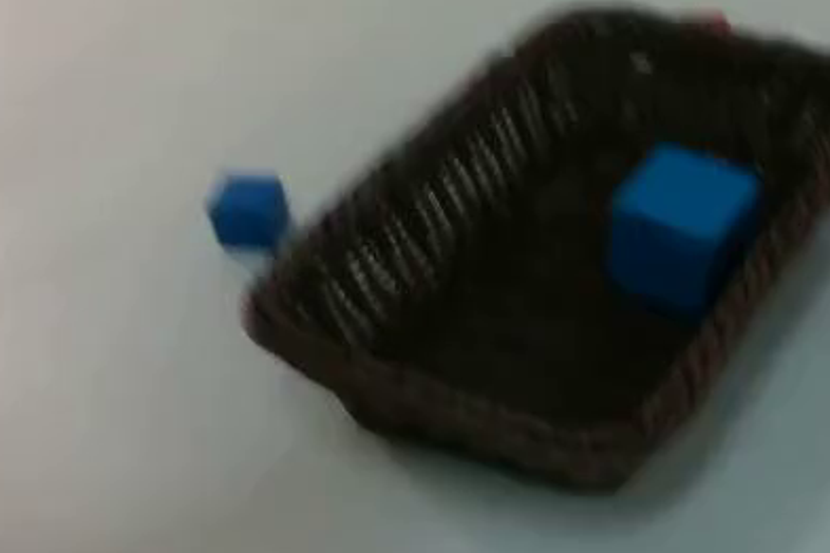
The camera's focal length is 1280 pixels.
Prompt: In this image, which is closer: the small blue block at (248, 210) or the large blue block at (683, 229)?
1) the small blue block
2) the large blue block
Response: 2

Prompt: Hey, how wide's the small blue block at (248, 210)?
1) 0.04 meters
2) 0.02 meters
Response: 1

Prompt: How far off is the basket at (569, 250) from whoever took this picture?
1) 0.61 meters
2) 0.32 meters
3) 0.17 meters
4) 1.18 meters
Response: 1

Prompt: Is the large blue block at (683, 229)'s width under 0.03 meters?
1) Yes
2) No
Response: 2

